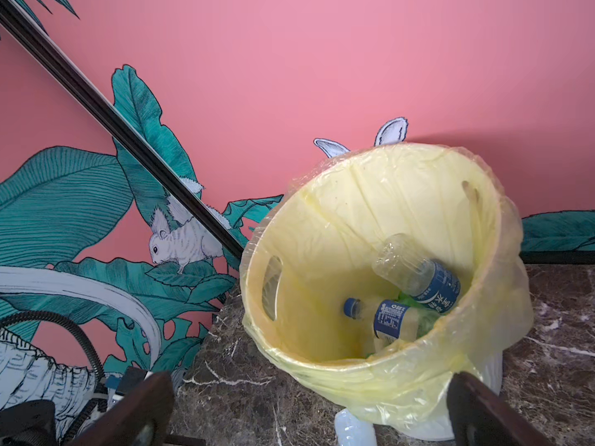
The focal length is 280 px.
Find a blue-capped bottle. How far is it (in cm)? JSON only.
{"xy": [403, 264], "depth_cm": 39.8}
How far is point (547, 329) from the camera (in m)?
0.39
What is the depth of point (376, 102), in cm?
40.9
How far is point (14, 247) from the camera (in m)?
0.52
